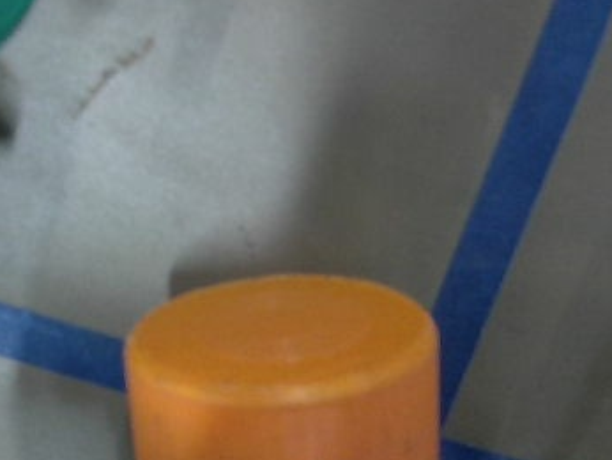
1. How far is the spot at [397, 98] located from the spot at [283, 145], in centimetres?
2.0 centimetres
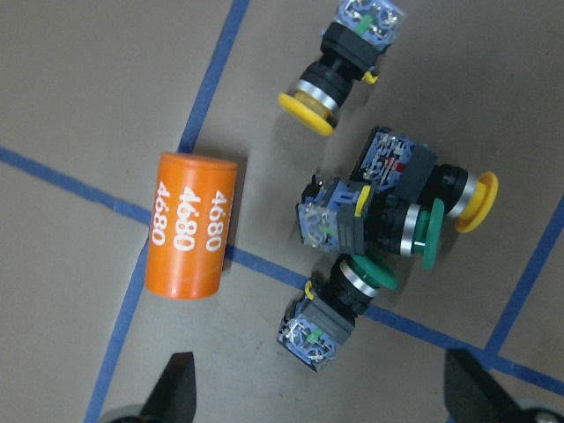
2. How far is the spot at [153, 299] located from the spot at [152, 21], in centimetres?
18.5 centimetres
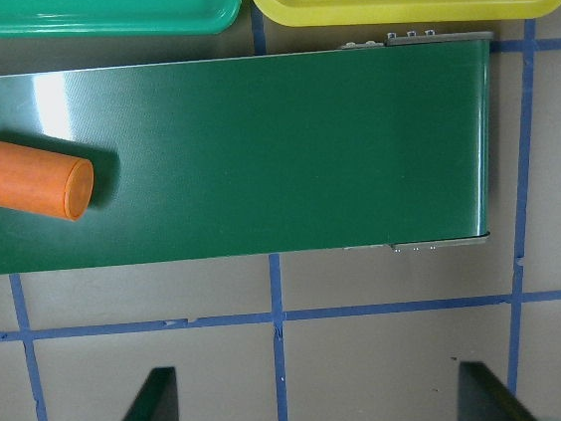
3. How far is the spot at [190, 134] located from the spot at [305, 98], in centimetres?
9.1 centimetres
